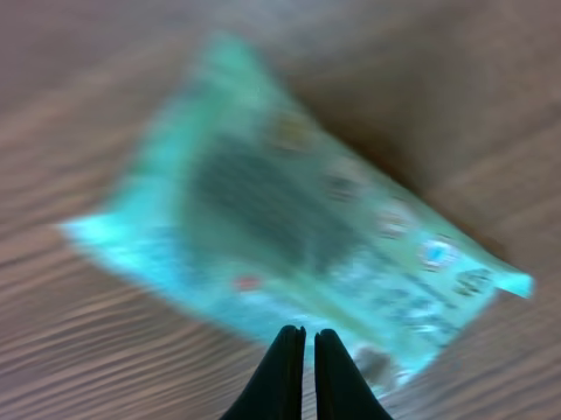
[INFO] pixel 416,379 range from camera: 15.3 centimeters
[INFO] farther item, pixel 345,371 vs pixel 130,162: pixel 130,162
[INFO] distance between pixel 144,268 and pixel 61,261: 3.7 centimeters
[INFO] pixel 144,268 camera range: 12.9 centimeters
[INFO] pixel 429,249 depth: 12.8 centimeters
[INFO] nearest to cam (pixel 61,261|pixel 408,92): pixel 408,92
